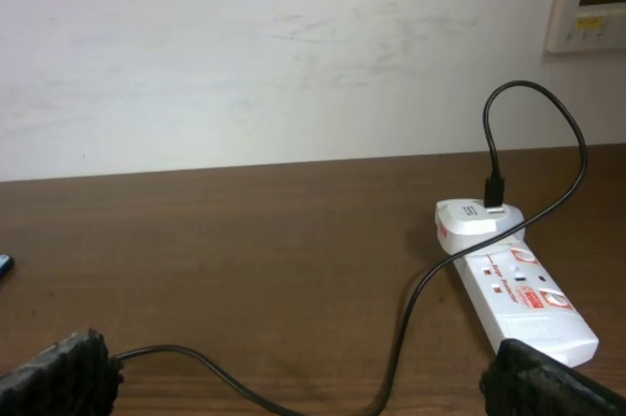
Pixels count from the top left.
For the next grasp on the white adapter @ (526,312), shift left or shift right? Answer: right
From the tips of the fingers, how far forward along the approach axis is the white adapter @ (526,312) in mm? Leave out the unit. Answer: 162
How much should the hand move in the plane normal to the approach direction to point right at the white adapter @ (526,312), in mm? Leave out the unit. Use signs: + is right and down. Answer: [160, 118]
